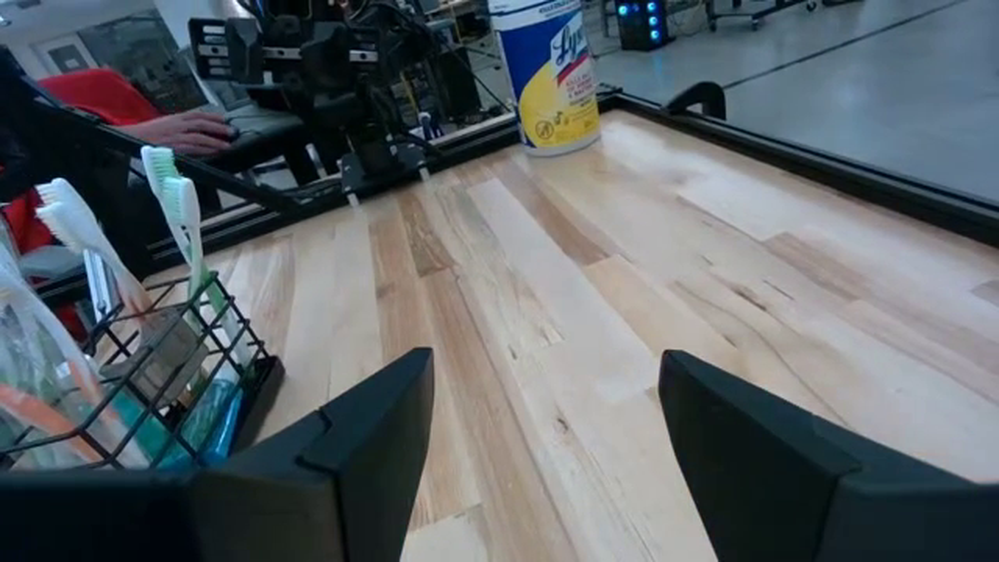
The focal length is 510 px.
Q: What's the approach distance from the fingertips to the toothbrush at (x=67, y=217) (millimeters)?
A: 173
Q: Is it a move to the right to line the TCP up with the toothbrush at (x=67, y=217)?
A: no
